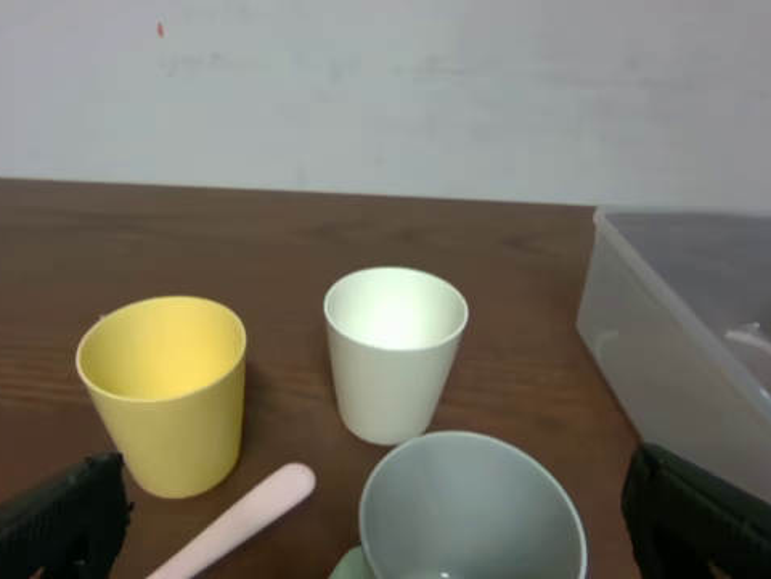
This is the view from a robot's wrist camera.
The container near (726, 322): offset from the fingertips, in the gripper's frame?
right by 291 millimetres, down by 134 millimetres and forward by 292 millimetres
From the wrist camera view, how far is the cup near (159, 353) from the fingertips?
roughly 218 millimetres
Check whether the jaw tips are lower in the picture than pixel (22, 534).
no
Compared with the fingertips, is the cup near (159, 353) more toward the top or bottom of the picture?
top
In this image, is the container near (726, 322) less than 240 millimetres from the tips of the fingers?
no
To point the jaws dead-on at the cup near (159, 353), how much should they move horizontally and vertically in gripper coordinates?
left by 111 millimetres and down by 83 millimetres
